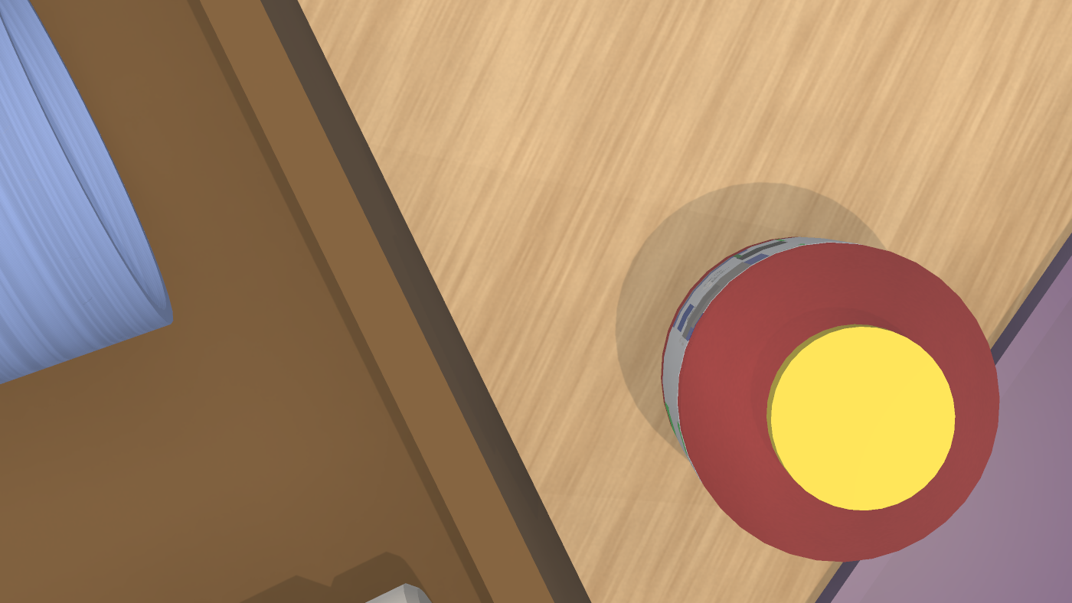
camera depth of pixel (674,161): 83.1 cm.
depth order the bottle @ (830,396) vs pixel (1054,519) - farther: Pixel (1054,519).
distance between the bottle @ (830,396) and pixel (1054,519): 17.5 cm.
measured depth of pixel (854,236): 83.2 cm.
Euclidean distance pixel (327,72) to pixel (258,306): 5.6 cm.
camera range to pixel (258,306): 82.9 cm.
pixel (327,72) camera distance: 80.1 cm.
